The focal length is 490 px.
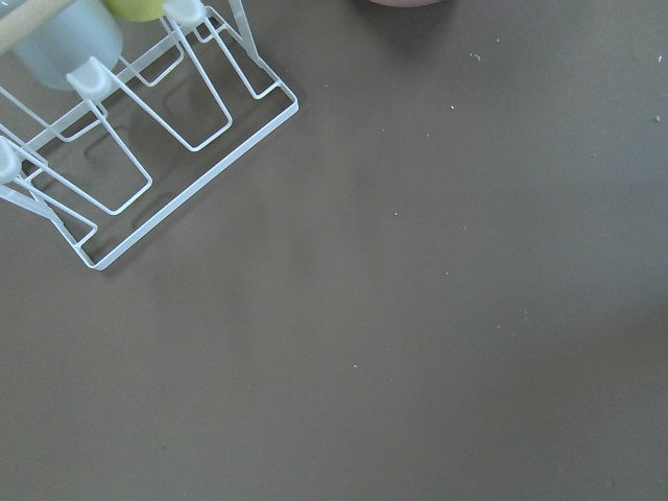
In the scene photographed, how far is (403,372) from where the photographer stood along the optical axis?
39.2 centimetres

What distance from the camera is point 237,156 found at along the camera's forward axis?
42.6cm

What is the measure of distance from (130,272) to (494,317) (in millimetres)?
306

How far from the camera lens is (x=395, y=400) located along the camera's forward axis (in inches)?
15.26

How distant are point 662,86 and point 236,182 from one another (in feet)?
1.278

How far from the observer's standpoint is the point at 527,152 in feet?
1.390

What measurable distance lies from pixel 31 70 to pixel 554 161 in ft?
1.383

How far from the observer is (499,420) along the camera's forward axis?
1.256 ft

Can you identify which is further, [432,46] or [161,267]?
[432,46]

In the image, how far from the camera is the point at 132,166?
42.9 centimetres

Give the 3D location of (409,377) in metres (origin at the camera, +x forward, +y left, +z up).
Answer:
(0.391, -0.060, -0.100)

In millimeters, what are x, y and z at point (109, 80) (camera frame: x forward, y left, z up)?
(280, 130, 100)

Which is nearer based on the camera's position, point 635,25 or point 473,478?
point 473,478

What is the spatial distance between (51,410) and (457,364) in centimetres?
33.1

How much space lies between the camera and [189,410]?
390 millimetres

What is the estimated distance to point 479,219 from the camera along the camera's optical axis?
1.358ft

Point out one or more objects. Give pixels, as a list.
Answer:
- white wire rack [136, 136]

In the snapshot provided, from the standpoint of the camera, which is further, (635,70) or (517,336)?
(635,70)
